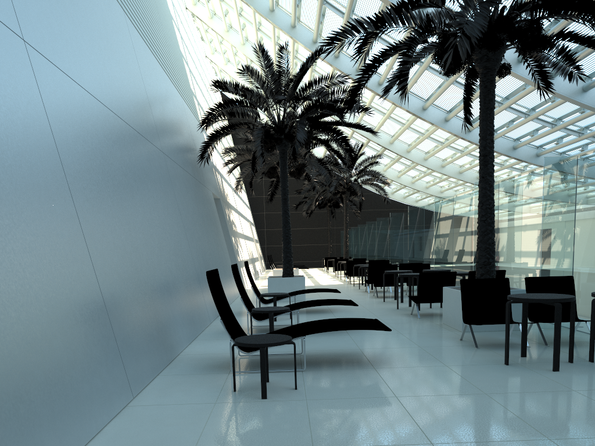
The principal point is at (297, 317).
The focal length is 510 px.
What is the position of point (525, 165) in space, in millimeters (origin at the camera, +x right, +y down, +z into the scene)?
(10158, -6774, 22564)

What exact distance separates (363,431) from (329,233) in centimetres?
3215

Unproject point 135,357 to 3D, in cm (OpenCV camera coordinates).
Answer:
(-164, 41, 512)

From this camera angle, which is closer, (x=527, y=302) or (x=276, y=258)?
(x=527, y=302)

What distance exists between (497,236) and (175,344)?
7.25 m

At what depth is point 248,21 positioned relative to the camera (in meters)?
21.6

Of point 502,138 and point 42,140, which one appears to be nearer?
point 42,140

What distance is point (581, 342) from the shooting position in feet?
22.5

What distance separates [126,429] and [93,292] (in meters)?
1.29

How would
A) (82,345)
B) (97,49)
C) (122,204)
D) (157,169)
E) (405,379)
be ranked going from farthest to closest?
(157,169) → (97,49) → (122,204) → (405,379) → (82,345)

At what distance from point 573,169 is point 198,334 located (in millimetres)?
6386

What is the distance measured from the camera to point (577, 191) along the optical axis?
7683 mm

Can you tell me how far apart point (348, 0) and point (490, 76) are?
346 inches

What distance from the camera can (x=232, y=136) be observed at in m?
37.2

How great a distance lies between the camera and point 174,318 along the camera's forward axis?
23.1 ft

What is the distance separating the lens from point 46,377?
3.34m

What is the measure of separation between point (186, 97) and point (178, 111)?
9.56 feet

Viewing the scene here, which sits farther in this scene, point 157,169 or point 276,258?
point 276,258

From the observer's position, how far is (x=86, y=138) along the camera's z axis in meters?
5.33

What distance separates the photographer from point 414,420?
4.00 metres

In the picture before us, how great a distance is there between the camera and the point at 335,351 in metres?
6.74

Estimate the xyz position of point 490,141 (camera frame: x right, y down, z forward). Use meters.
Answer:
(3.09, -2.81, 8.11)

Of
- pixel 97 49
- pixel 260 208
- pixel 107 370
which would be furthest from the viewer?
pixel 260 208
